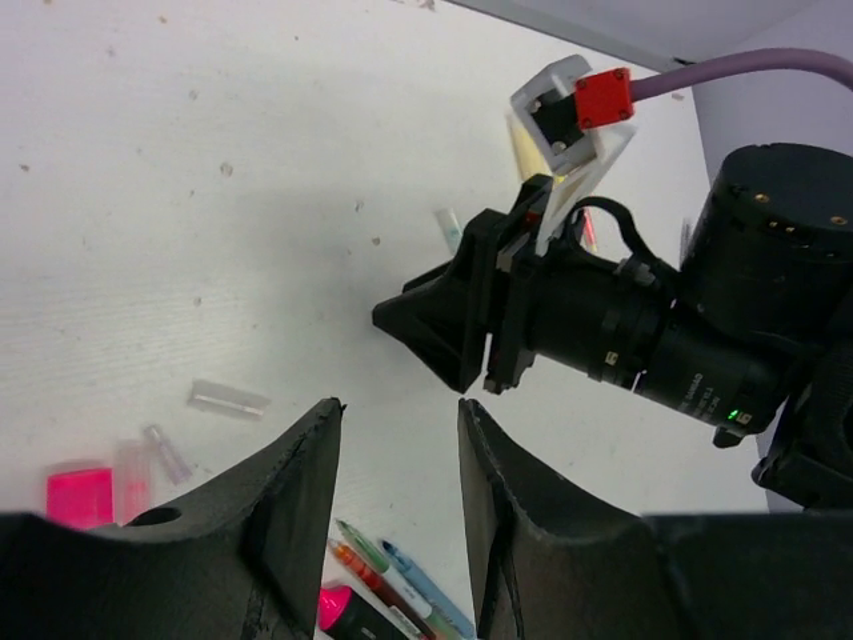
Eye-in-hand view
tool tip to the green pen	0.215 meters.
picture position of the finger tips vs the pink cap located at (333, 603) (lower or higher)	Higher.
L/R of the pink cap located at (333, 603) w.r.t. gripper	Left.
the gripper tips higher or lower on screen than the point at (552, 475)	Higher.
